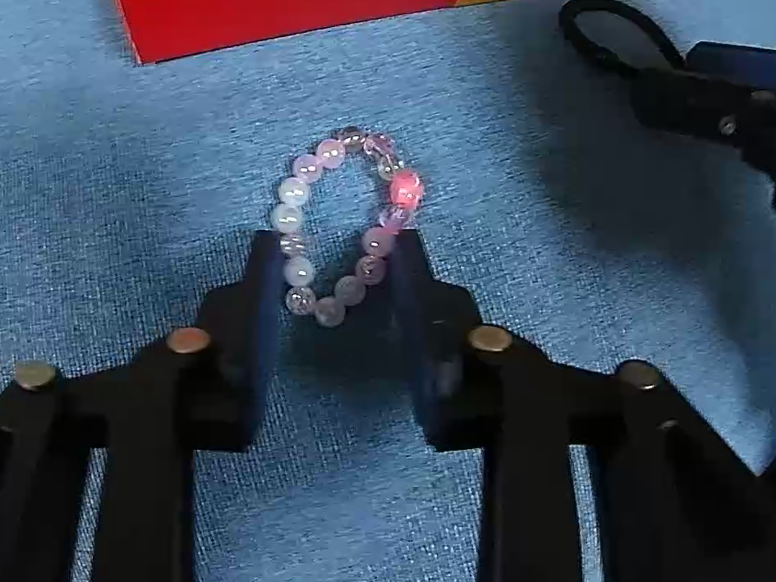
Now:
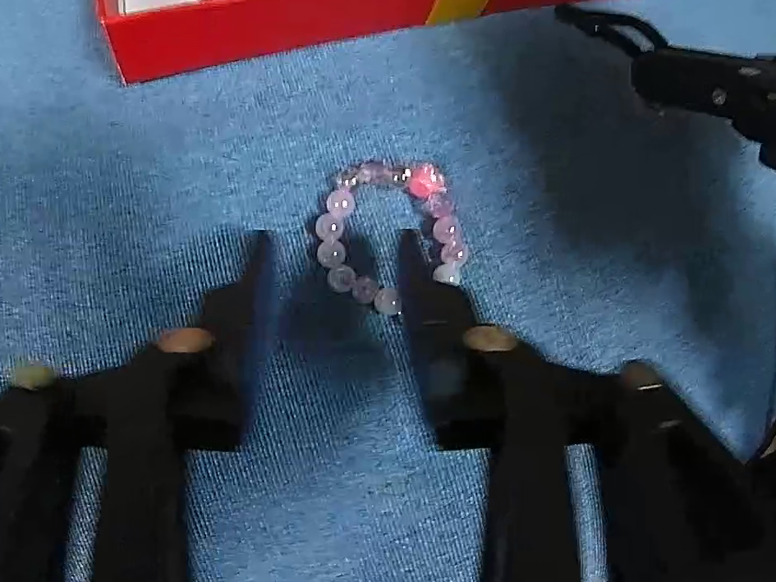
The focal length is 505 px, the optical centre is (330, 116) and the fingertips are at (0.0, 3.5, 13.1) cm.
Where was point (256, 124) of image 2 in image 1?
[279, 106]
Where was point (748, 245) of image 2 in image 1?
[770, 243]
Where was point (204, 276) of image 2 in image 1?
[223, 267]
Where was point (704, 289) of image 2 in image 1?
[733, 286]
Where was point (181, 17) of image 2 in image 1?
out of view
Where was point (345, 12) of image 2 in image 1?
out of view
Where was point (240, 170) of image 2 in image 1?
[262, 155]
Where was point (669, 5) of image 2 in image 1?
out of view
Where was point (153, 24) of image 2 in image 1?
out of view
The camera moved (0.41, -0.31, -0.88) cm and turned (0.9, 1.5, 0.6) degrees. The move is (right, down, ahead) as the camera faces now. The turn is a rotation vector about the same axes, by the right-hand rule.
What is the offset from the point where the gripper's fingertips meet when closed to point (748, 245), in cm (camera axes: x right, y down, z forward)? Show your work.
Same point in image 1: (770, 243)
Lens distortion: too large to triangulate
Depth by eye ≈ 15.2 cm
Right of the camera ≈ 17.5 cm
Down from the camera ≈ 5.4 cm
From the fingertips = (right, down, depth) − fingertips = (17.5, 5.4, 15.2) − (0.0, 3.5, 13.1) = (17.5, 1.9, 2.1) cm
Is that point where the fingertips would close? no
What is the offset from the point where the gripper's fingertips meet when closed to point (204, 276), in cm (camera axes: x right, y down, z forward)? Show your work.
Same point in image 1: (223, 267)
Lens distortion: small
Corrected for the turn = (223, 267) rotated by (-0.9, -1.5, -0.6) degrees = (210, 278)
Parallax in x = 210 − 204 = 6 px, too small to triangulate
Depth by eye ≈ 13.5 cm
Right of the camera ≈ -3.6 cm
Down from the camera ≈ 4.5 cm
From the fingertips = (right, down, depth) − fingertips = (-3.6, 4.5, 13.5) − (0.0, 3.5, 13.1) = (-3.6, 1.0, 0.4) cm
Is that point where the fingertips would close? maybe
